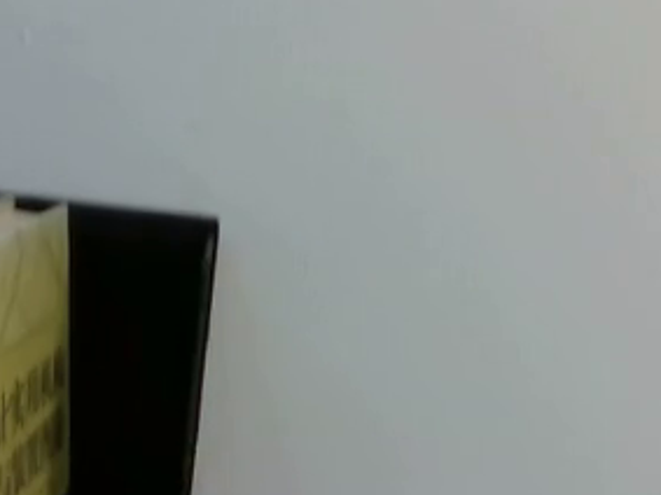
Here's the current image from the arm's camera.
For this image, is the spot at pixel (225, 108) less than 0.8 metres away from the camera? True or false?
true
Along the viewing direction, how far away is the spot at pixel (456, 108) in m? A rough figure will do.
approximately 0.57 metres
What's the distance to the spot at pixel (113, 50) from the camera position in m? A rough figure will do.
approximately 0.56 metres
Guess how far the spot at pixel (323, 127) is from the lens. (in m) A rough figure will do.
approximately 0.57 metres
